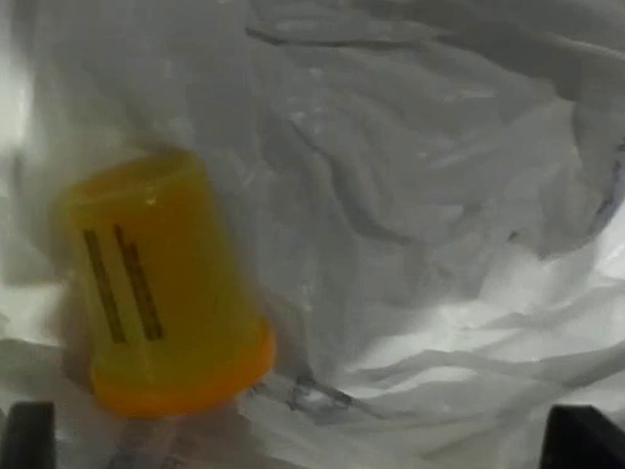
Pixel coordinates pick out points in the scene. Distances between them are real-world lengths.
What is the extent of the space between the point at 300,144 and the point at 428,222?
4.0 centimetres

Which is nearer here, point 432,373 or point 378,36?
point 378,36

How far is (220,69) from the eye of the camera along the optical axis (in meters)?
0.232

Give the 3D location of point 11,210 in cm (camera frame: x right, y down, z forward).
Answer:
(-7.5, -0.6, 22.1)

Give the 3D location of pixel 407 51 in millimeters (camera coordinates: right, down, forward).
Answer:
(23, -46, 242)

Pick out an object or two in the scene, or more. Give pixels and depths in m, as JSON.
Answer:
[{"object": "yellow tub", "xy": [157, 275], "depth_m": 0.213}]

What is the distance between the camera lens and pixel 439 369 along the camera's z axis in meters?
0.270

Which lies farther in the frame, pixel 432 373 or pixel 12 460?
pixel 432 373

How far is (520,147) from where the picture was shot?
0.828 ft

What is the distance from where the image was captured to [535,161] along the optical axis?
25.3 centimetres

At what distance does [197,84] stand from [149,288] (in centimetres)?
5.4

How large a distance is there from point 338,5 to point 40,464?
15.0 cm

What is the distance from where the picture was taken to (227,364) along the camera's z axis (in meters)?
0.219

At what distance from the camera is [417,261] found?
257 mm

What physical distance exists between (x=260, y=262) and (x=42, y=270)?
0.193 feet

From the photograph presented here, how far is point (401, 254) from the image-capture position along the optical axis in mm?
255

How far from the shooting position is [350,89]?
0.242m
